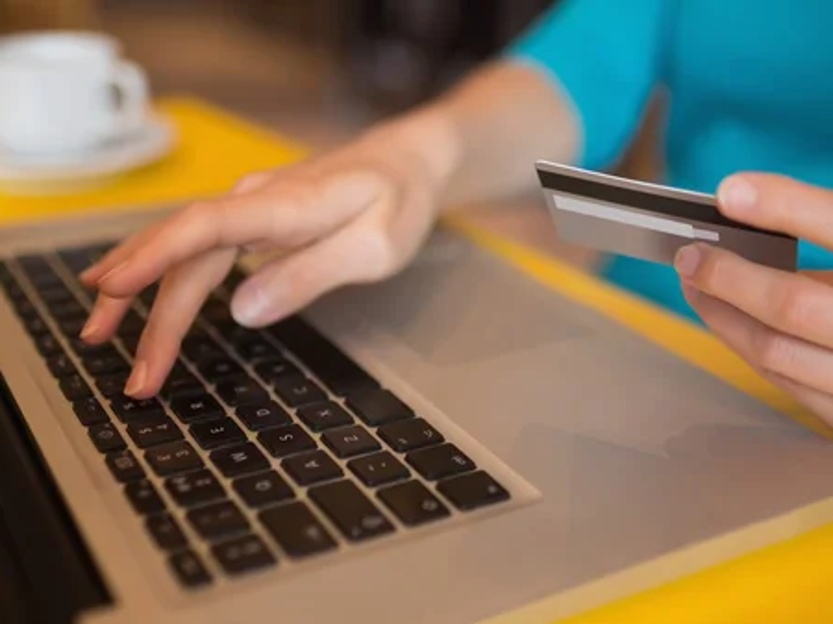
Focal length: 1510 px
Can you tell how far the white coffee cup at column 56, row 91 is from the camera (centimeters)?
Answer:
87.5 cm
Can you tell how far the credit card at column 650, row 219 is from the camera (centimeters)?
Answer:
53.1 cm
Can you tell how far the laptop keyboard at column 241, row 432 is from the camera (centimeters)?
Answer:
54.0 cm
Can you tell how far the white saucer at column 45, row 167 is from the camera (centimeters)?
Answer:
86.2 cm
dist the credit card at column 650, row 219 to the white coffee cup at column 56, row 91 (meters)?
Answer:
0.457 m
